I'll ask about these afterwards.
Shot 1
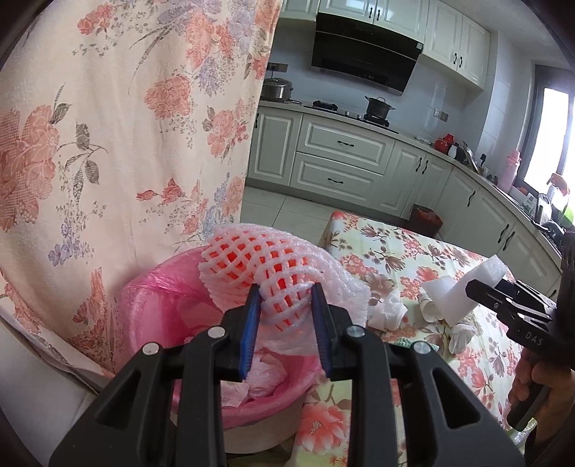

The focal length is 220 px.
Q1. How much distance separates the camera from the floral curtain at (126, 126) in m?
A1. 0.196

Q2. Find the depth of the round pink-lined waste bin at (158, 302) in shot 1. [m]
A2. 0.261

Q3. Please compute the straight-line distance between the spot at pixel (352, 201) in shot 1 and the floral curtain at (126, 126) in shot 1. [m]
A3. 1.816

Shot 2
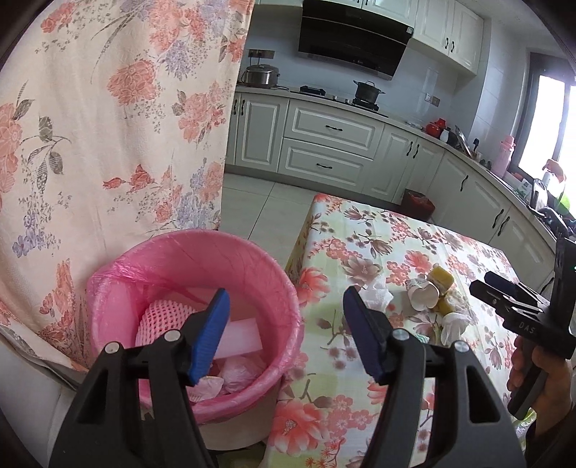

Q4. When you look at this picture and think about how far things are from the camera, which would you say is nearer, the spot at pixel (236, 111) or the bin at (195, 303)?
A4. bin at (195, 303)

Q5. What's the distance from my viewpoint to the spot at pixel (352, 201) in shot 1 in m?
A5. 1.834

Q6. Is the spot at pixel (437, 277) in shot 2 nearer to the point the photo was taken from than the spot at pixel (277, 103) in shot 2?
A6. yes

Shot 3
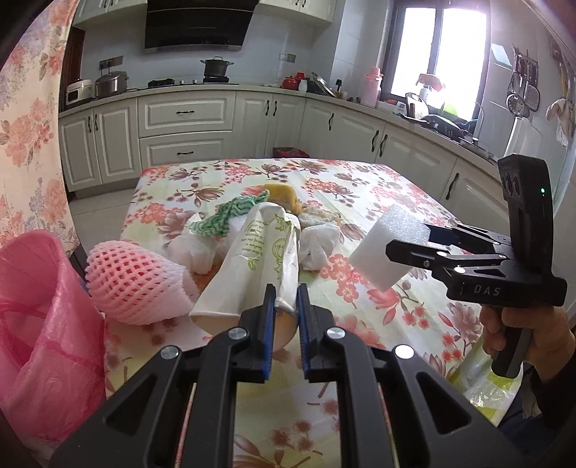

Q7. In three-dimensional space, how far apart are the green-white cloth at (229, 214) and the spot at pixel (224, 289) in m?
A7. 0.125

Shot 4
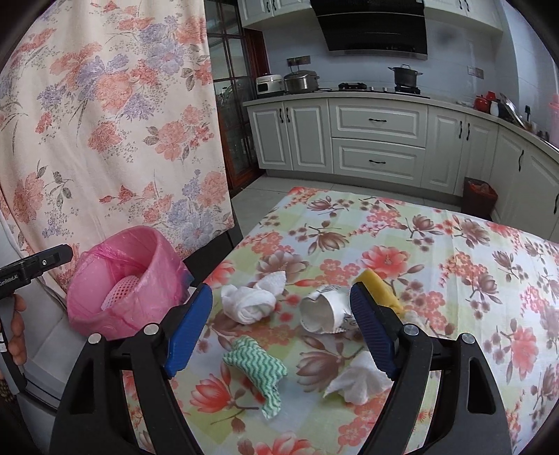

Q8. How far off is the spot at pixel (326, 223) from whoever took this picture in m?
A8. 0.403

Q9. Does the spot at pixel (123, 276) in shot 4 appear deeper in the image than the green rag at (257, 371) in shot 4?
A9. yes

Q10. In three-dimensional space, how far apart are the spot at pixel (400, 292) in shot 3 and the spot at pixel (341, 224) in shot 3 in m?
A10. 0.158

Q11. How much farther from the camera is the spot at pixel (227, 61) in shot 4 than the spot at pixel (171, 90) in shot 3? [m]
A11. 0.433

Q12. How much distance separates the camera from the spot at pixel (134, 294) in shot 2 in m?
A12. 0.257

